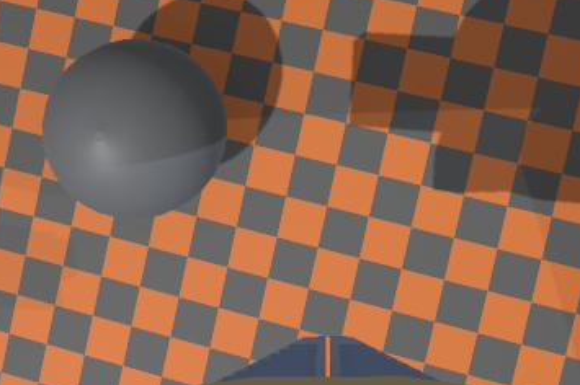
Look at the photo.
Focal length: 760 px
Query: how far forward must the claw go to be level with point (120, 92)
Result: 2.6 centimeters
Query: how far forward must the claw go to be level with the ball
Result: 2.4 centimeters
Query: how far forward must the claw go to be level with point (285, 310)
(a) 9.8 centimeters (b) 5.4 centimeters
Result: (b) 5.4 centimeters
Query: How far should the fingers shift up or down, in the wrist frame, to be in line with the ball?
(a) up: 3.6 centimeters (b) down: 3.6 centimeters
Result: (a) up: 3.6 centimeters
Query: Where's the ball relative to the claw, left or right?
(a) right (b) left
Result: (b) left
Query: Do you need to move left to be aligned with point (120, 92)?
(a) No (b) Yes
Result: (b) Yes
Query: How much up-down offset separates point (120, 92) from the TCP's approach line in the tool frame?
(a) up: 4.3 centimeters (b) down: 4.3 centimeters
Result: (a) up: 4.3 centimeters
Query: Identify whether point (285, 310) is left or right of the gripper in the image.
(a) right (b) left
Result: (b) left
